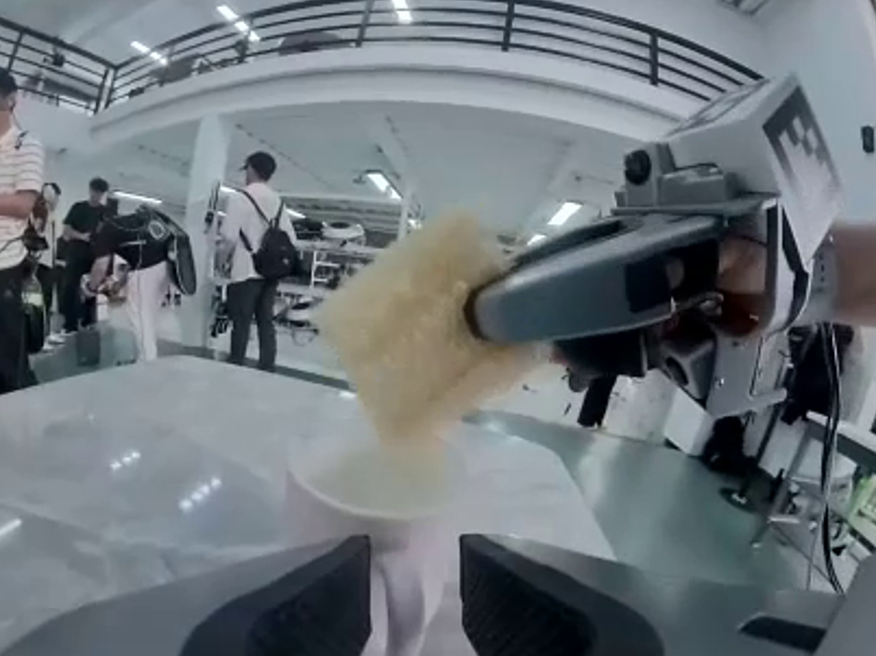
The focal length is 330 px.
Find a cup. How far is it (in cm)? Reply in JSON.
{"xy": [412, 541], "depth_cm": 11.1}
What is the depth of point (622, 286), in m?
0.105
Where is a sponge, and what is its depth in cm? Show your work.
Location: (417, 367)
Opposite edges: (380, 257), (480, 402)
Size in the image = √((480 − 380)² + (402 − 257)²) = 176 px
True size ≈ 7.3 cm
Distance = focal length × true size / size in the image = 330 × 7.3 / 176 = 13.7 cm
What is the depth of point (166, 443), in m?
0.269
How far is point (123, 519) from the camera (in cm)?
17.1
